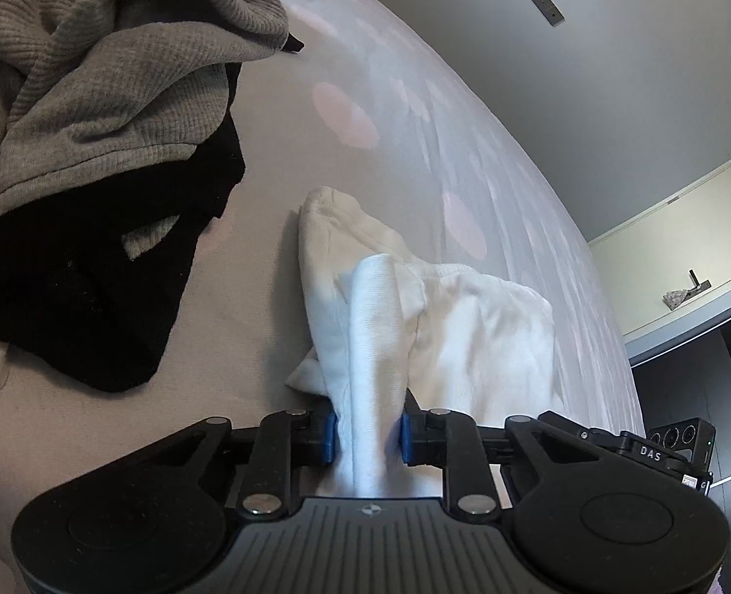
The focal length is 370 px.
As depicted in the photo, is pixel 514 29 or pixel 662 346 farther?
pixel 662 346

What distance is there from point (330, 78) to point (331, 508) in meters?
0.319

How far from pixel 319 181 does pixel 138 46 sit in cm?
14.3

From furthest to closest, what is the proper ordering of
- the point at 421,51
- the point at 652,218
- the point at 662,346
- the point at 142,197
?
1. the point at 652,218
2. the point at 662,346
3. the point at 421,51
4. the point at 142,197

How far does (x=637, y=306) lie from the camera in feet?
6.393

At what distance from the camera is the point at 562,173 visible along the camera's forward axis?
1.977m

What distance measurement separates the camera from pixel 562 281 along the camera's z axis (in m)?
0.576

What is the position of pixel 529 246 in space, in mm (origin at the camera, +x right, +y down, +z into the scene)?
(235, -73, 488)

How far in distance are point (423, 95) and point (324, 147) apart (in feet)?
1.064

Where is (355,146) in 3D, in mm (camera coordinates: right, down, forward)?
(-8, -109, 253)

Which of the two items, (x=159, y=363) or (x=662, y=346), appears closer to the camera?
(x=159, y=363)

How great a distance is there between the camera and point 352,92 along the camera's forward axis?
296mm

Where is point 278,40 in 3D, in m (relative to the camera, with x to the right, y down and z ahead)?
(-0.034, -0.100, 0.115)

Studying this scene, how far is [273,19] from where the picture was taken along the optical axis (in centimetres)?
10.5

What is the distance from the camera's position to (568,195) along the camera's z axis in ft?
6.901

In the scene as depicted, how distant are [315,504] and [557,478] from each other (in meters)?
0.049

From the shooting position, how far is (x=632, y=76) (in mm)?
1375

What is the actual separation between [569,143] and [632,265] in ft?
3.218

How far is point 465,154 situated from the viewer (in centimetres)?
45.6

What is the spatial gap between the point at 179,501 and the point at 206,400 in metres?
0.061

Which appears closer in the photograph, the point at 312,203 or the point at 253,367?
the point at 253,367

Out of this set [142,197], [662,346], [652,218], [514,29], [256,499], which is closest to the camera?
[256,499]

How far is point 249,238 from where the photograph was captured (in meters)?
0.155
